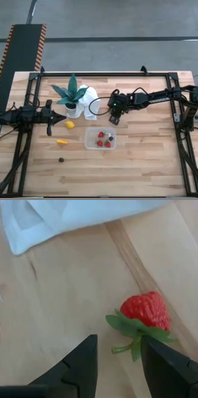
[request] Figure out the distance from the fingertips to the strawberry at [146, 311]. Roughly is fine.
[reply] About 1 inch.
